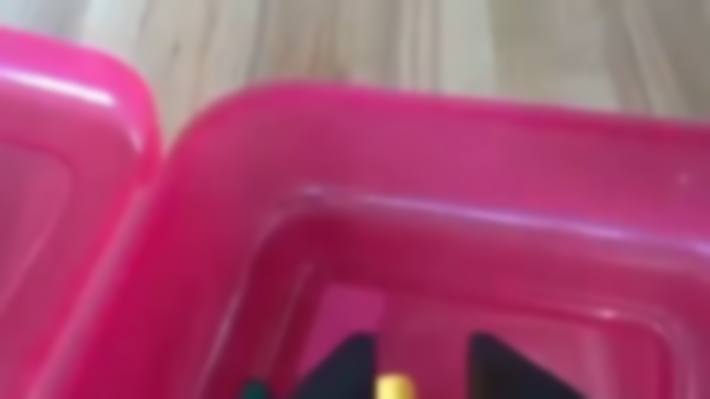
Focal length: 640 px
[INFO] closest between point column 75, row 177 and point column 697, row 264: point column 697, row 264
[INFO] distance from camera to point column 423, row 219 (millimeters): 163
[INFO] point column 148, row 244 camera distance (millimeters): 149
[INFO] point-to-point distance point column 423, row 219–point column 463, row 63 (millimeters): 60
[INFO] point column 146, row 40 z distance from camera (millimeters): 211
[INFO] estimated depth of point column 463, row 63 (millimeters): 198
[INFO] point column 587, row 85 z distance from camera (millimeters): 190
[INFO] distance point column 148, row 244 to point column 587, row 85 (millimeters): 131
